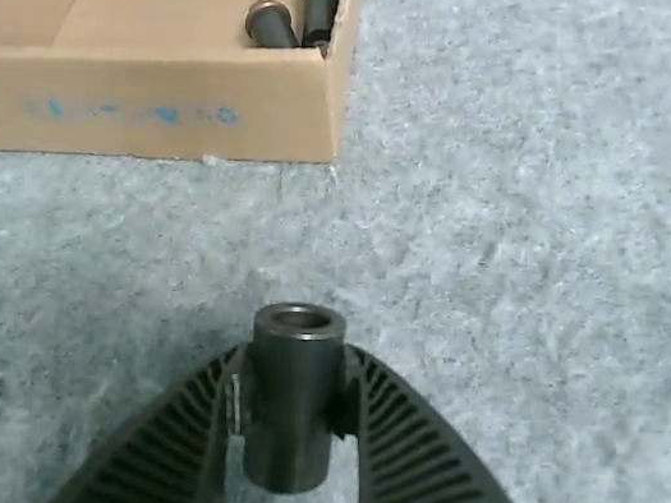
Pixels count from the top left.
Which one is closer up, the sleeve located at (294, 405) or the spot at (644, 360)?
Going with the sleeve located at (294, 405).
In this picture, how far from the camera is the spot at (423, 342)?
18.1 cm from the camera.
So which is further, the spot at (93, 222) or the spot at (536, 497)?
That's the spot at (93, 222).
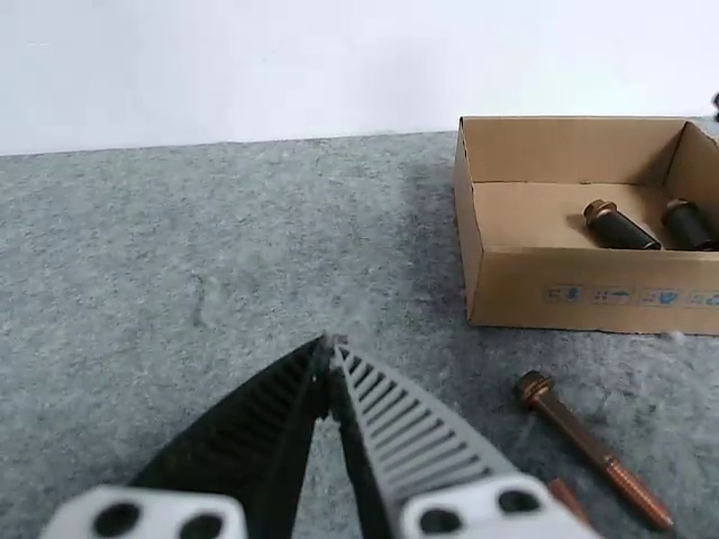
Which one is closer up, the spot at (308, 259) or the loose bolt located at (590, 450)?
Going with the loose bolt located at (590, 450).
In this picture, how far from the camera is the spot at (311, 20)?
39.1 cm from the camera.
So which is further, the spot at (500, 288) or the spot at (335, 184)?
That's the spot at (335, 184).
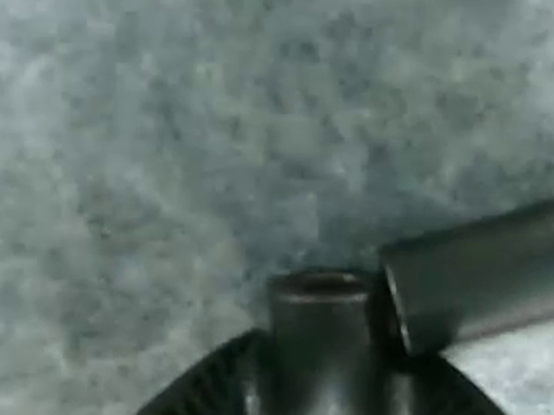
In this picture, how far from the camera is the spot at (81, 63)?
10.7 cm from the camera.
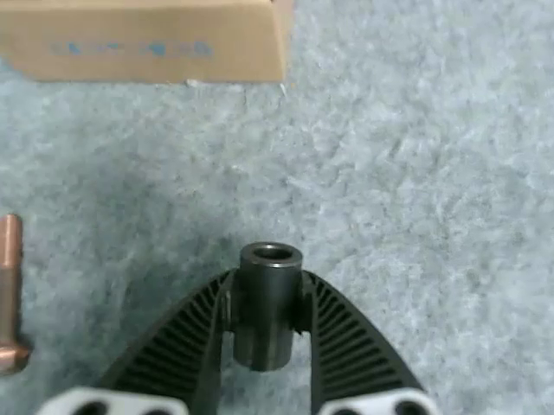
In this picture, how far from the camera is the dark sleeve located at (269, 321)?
11.9 cm from the camera.
